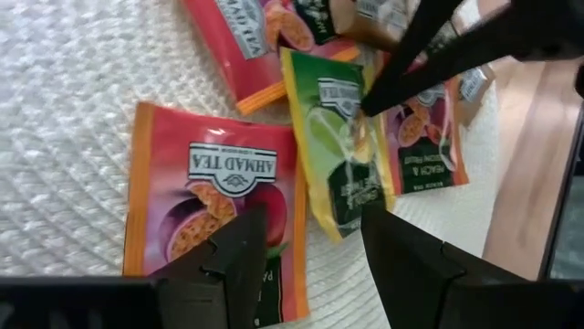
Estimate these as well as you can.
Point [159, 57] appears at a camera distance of 9.8 centimeters.
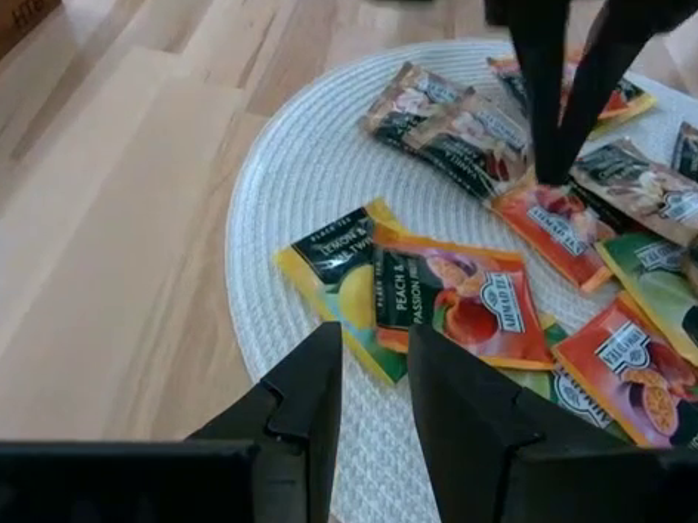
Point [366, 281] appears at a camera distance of 21.7 centimeters.
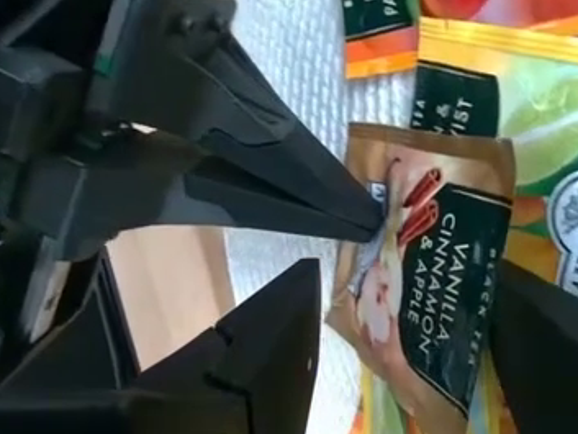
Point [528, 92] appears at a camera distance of 10.7 centimeters.
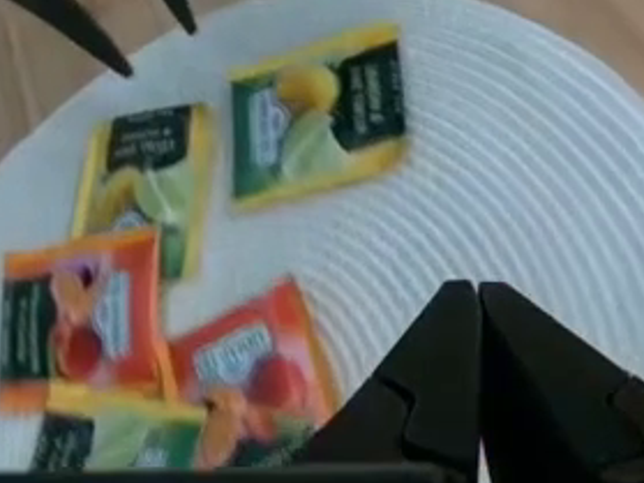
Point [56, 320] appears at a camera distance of 31.8 centimeters.
